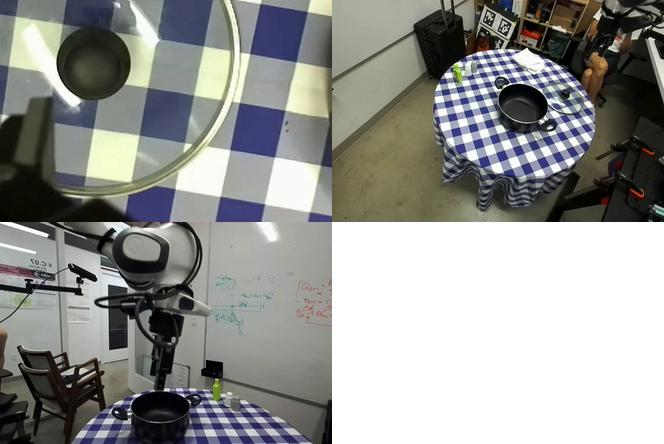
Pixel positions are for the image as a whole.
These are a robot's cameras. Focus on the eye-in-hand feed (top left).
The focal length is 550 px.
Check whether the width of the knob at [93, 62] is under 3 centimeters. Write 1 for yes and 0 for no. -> 0
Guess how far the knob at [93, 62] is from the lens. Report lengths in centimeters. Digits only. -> 41.5
